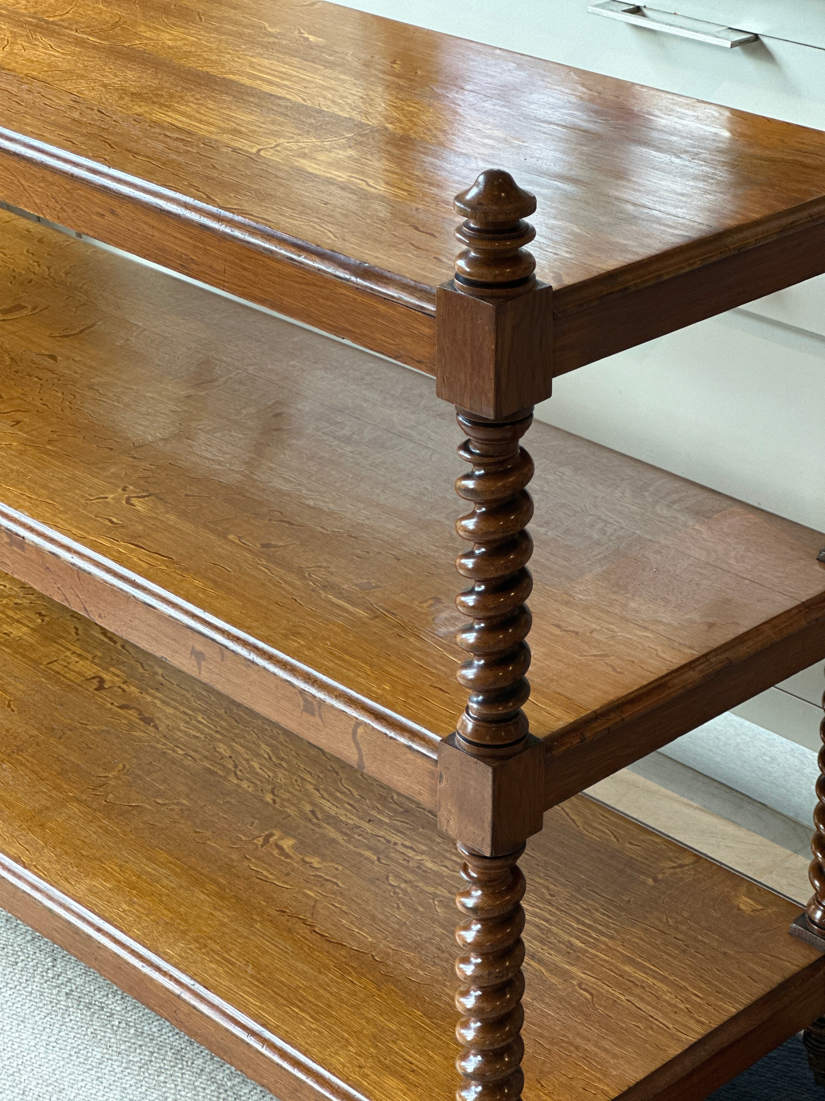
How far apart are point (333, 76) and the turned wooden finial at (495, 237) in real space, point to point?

57cm

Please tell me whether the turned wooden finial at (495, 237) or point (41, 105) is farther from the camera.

point (41, 105)

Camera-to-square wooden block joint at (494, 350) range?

146cm

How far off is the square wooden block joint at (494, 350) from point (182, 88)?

58cm

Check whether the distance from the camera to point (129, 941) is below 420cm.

yes

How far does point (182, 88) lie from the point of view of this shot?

191cm

